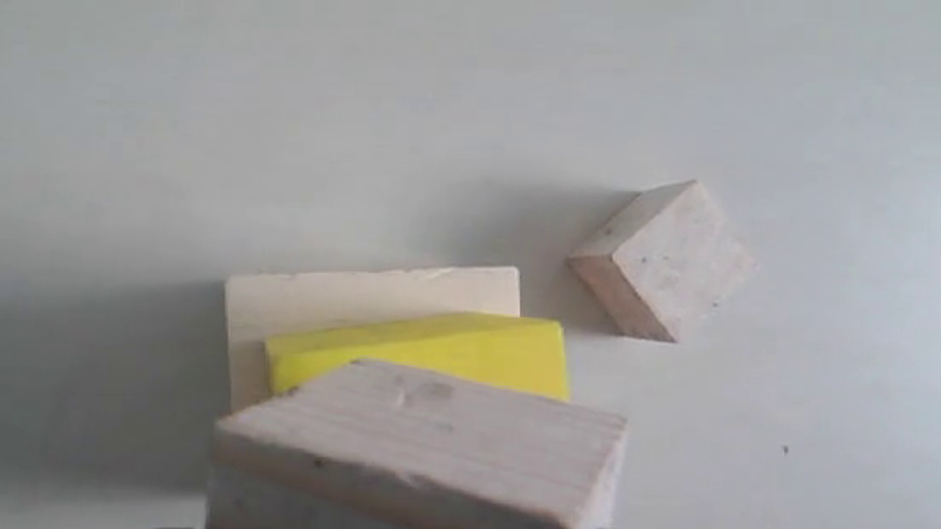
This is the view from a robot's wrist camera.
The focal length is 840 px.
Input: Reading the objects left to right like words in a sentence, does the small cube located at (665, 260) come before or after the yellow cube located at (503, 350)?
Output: after
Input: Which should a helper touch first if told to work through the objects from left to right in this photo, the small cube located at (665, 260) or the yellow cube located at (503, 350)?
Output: the yellow cube
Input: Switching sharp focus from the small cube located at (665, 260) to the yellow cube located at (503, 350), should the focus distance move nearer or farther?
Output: nearer
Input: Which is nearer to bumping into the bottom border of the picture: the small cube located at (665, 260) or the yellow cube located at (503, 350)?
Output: the yellow cube
